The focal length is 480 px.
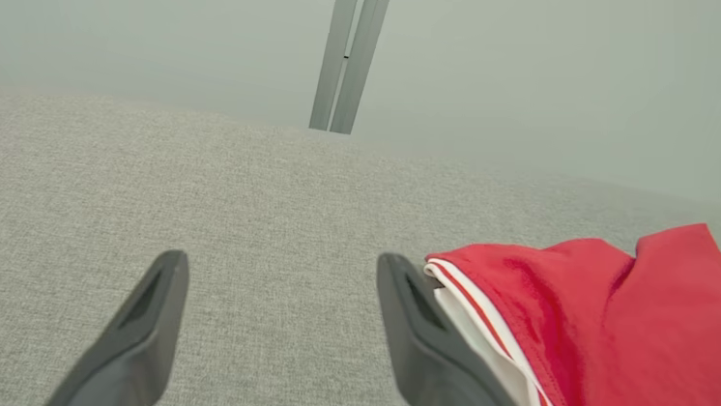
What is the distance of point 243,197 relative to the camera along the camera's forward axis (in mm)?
322

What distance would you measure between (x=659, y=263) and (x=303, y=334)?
0.712ft

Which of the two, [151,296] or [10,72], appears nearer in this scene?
[151,296]

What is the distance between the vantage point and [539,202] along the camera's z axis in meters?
0.443

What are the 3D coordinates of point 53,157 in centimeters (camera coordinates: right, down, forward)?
(-22.0, -3.6, 30.8)

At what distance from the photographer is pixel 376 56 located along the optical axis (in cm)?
79.7

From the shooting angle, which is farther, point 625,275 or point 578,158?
point 578,158

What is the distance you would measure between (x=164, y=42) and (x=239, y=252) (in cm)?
58.5

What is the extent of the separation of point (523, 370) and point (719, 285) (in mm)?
150

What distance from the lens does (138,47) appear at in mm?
716

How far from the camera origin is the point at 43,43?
2.244 feet

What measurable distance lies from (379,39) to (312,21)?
0.111 m

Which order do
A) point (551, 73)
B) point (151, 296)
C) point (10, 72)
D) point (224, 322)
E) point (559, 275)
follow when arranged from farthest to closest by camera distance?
point (551, 73) > point (10, 72) > point (559, 275) > point (224, 322) > point (151, 296)

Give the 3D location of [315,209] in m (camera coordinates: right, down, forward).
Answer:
(-0.031, 0.003, 0.333)

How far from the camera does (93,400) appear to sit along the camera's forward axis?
0.061m

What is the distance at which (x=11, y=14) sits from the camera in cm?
65.5

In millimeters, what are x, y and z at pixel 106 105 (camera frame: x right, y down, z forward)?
(-240, -96, 419)

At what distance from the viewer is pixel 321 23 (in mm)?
753

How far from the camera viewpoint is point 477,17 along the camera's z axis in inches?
31.32

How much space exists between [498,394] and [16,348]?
8.04 inches

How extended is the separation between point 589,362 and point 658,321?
0.189 feet

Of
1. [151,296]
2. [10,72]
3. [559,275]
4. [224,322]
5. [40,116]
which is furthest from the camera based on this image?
[10,72]

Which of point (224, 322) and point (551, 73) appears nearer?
point (224, 322)
